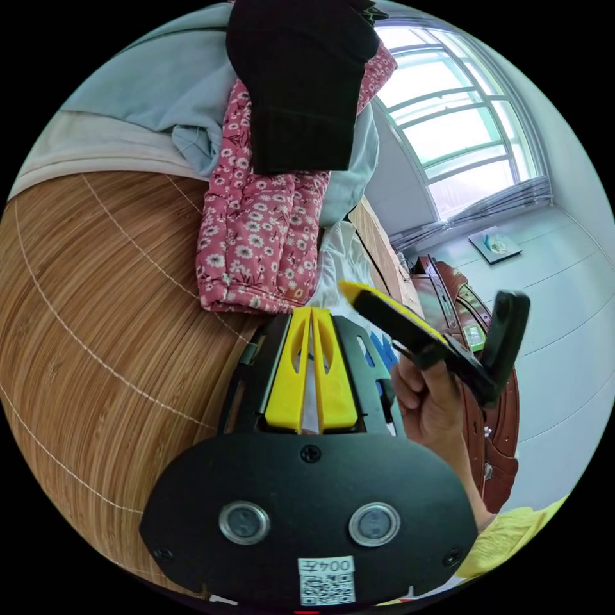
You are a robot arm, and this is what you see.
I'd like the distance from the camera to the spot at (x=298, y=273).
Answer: 20 centimeters
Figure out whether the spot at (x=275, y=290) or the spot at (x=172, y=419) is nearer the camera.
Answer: the spot at (x=172, y=419)
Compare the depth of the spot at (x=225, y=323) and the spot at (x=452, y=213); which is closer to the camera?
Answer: the spot at (x=225, y=323)
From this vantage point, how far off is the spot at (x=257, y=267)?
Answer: 14 centimeters
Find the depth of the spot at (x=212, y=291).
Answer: 12 centimeters
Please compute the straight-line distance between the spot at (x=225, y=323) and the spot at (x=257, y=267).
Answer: 5 centimeters
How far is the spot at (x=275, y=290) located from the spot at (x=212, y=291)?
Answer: 6 centimeters
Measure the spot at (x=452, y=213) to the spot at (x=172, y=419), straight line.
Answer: 310 centimeters
